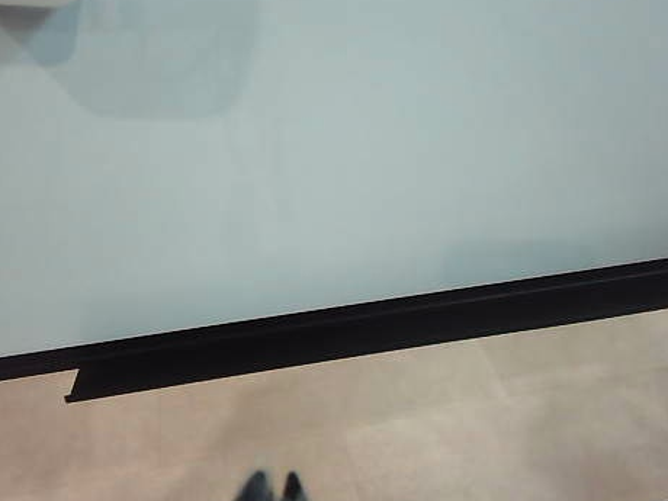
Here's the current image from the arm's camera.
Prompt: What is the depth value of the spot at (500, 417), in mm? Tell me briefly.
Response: The spot at (500, 417) lies at roughly 330 millimeters from the camera.

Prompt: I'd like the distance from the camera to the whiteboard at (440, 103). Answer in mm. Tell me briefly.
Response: The distance between the lens and the whiteboard at (440, 103) is 317 millimeters.

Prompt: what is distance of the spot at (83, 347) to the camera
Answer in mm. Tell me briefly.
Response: The spot at (83, 347) lies at roughly 367 millimeters from the camera.

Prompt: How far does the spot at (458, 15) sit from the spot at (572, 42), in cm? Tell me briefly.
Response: Between the spot at (572, 42) and the spot at (458, 15), the distance is 6.2 centimeters.

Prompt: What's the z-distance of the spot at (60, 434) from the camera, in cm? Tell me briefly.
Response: The range from the camera to the spot at (60, 434) is 33.3 centimeters.

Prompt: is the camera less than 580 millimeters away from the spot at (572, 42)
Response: Yes

